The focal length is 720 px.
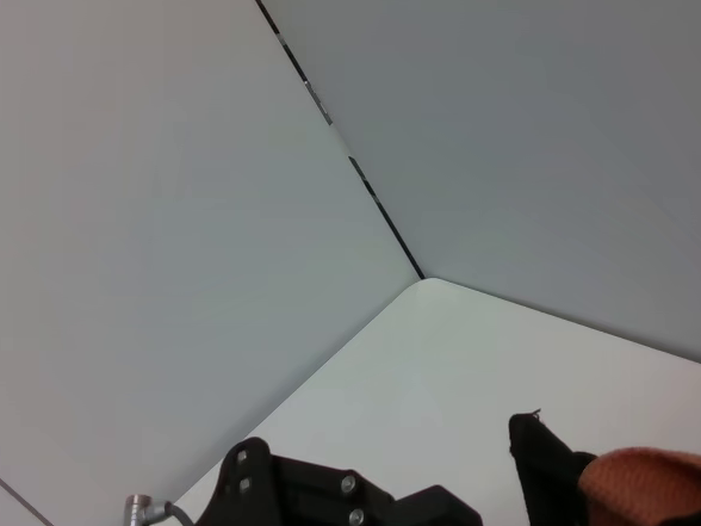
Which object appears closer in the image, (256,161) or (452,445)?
(452,445)

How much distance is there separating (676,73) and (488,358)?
0.986 ft

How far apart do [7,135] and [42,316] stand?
5.53 inches

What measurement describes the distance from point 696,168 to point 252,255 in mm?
384

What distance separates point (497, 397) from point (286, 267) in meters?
0.23

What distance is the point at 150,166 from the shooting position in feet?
1.92

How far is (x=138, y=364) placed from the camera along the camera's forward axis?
613 mm

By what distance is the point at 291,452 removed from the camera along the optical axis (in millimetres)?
618

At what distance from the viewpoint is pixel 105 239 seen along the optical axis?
579 mm

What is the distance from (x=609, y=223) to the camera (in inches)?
17.87

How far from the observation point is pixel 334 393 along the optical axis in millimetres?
657

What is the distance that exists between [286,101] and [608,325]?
12.77 inches

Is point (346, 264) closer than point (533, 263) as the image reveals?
No

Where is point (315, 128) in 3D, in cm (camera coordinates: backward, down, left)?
(-65.1, -12.2, 3.2)

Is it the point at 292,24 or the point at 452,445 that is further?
the point at 292,24

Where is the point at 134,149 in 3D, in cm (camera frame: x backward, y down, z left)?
(-57.5, -9.0, 17.2)

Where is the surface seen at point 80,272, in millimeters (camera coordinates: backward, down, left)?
(-575, 7, 214)

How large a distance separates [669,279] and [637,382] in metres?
0.08

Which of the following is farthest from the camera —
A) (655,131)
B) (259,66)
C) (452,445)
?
(259,66)

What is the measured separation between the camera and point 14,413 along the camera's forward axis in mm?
575

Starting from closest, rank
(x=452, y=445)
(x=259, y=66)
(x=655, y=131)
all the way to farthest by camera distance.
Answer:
1. (x=655, y=131)
2. (x=452, y=445)
3. (x=259, y=66)

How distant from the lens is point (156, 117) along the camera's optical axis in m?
0.58

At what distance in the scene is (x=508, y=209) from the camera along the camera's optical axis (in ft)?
1.77
